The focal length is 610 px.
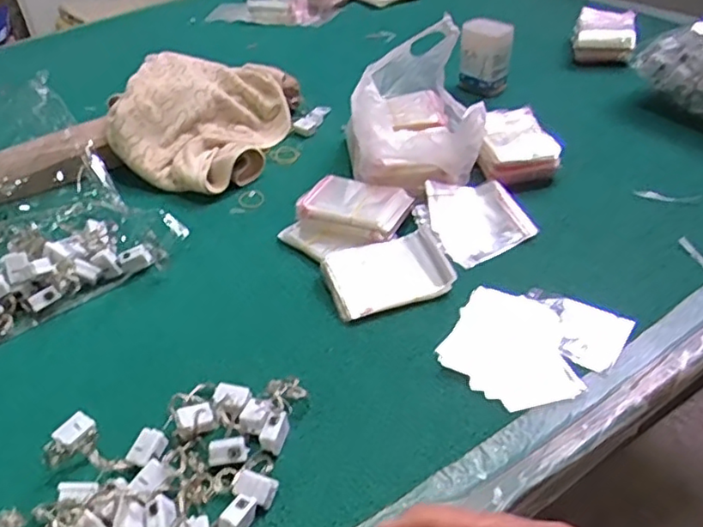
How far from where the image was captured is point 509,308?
1.939 ft

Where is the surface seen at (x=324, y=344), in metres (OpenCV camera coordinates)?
(-0.024, 0.071, 0.519)

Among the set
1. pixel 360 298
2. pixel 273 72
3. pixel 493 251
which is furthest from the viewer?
pixel 273 72

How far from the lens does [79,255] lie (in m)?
0.59

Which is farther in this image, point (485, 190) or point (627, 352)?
point (485, 190)

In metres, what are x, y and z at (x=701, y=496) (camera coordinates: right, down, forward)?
(0.580, 0.388, 1.001)

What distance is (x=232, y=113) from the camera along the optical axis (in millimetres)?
800

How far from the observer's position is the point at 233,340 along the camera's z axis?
0.53m

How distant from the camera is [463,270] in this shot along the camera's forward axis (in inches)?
23.23

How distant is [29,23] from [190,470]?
220.8cm

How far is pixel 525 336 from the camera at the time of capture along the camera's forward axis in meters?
0.60

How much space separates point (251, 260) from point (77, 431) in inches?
9.69

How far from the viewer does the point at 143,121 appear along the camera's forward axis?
28.96 inches

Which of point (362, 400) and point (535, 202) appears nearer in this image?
point (362, 400)

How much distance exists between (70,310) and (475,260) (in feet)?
1.30

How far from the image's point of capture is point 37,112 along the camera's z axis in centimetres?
70.3

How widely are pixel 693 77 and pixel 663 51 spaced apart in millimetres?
53

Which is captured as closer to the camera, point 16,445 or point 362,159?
point 16,445

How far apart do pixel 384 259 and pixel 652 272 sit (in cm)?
25.2

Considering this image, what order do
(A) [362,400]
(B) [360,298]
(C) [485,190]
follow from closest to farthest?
1. (A) [362,400]
2. (B) [360,298]
3. (C) [485,190]

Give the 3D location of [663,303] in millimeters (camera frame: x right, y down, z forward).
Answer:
(277, 37, 552)

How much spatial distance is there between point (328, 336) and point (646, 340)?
0.27 meters

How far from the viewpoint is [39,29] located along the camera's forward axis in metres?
2.12
